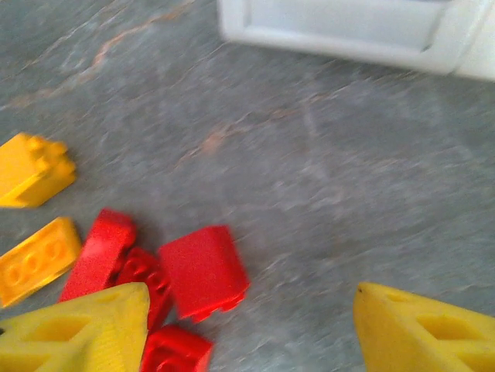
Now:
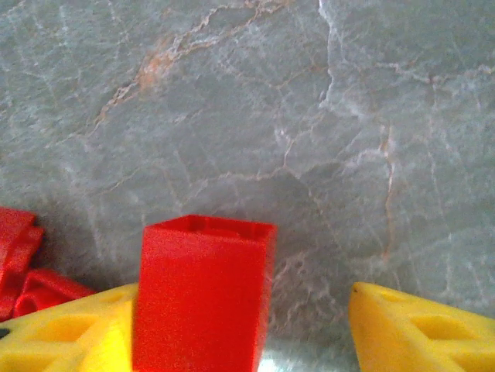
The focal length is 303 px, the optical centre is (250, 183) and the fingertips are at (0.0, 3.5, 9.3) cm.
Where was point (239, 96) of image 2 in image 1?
[258, 161]
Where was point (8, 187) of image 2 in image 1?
[115, 201]
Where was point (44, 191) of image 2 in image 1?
[137, 205]
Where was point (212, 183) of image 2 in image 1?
[238, 208]
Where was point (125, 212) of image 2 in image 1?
[185, 221]
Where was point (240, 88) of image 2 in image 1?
[259, 157]
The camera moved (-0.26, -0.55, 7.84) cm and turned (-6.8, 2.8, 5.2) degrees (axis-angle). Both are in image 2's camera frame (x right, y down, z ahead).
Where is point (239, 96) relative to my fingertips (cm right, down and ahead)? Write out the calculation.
In image 1: (258, 161)
Lens distortion: small
Without the rotation = (258, 161) rotated by (6.8, -2.8, -5.2) degrees = (239, 124)
Disparity in y = 124 - 96 = 28 px
Pixels from centre = 124 - 183 = -59 px
Depth = (focal length * move down - pixels from centre * move ahead) / disparity = (303 * (-0.55) - (-59) * 7.84) / 28 = (-166.65 - (-462.56)) / 28 = 295.91 / 28 = 10.6 cm
Right of the camera = (x - centre x) * depth / focal length = (239 - 250) * 10.6 / 303 = -0.4 cm
Down from the camera = (y - centre y) * depth / focal length = (96 - 183) * 10.6 / 303 = -3.0 cm
From the fingertips = (right, down, depth) - fingertips = (-0.4, -3.0, 10.6) - (0.0, 3.5, 9.3) = (-0.4, -6.5, 1.3) cm
Between the fingers? no
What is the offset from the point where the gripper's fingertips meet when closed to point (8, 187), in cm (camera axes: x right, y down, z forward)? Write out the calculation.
In image 1: (115, 201)
Lens distortion: small
Without the rotation = (115, 201) rotated by (6.8, -2.8, -5.2) degrees = (98, 178)
Disparity in x = 98 - 8 = 90 px
Pixels from centre = 98 - 250 = -152 px
Depth = (focal length * move right - pixels from centre * move ahead) / disparity = (303 * (-0.26) - (-152) * 7.84) / 90 = (-78.78 - (-1191.68)) / 90 = 1112.9 / 90 = 12.4 cm
Right of the camera = (x - centre x) * depth / focal length = (8 - 250) * 12.4 / 303 = -9.9 cm
Down from the camera = (y - centre y) * depth / focal length = (187 - 183) * 12.4 / 303 = 0.2 cm
From the fingertips = (right, down, depth) - fingertips = (-9.9, 0.2, 12.4) - (0.0, 3.5, 9.3) = (-9.9, -3.3, 3.1) cm
Between the fingers? no
